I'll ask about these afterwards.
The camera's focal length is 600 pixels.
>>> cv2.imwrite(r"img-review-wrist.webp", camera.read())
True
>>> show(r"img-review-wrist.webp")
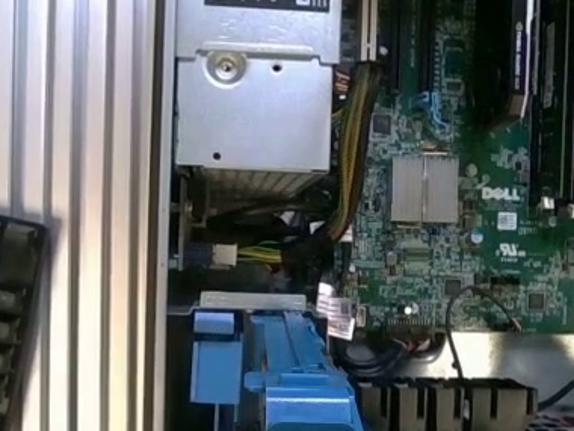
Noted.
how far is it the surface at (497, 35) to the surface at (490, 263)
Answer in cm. That's roughly 14.5 centimeters.
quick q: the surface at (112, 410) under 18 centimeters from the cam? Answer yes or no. No
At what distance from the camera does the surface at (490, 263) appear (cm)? 40.5 centimeters, roughly.
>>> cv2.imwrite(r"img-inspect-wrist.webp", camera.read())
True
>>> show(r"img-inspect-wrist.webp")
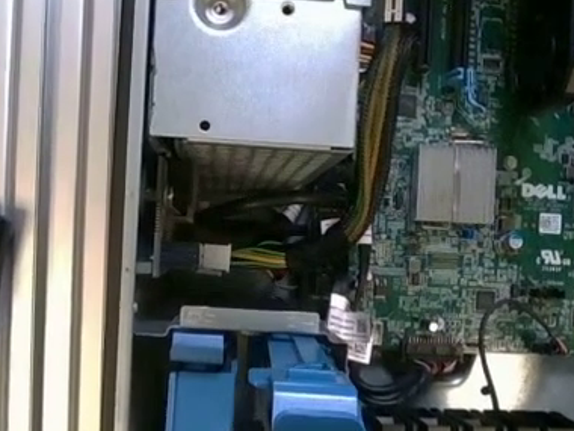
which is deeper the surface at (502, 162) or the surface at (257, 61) Farther: the surface at (502, 162)
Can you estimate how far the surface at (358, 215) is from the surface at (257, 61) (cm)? ~9.7 centimeters
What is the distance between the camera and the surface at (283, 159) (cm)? Close to 20.9 centimeters.
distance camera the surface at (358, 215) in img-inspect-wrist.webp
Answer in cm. It's about 25.9 centimeters away.
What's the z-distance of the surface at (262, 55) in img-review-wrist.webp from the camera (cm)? Somewhere near 24.4 centimeters.
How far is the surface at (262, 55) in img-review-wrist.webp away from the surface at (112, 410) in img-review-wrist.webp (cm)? Best guess: 27.1 centimeters.
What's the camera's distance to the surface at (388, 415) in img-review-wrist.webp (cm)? About 31.7 centimeters.
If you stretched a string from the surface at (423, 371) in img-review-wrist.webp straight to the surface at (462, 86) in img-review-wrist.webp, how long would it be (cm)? About 19.4 centimeters, straight-line.
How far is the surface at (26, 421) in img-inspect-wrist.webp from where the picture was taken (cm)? 32.9 centimeters or so.
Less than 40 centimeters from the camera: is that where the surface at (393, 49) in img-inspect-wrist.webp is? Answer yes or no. Yes
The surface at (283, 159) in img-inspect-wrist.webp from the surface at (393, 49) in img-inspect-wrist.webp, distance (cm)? The distance is about 8.3 centimeters.
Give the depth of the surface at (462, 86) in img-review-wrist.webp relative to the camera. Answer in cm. 41.0 centimeters or so.
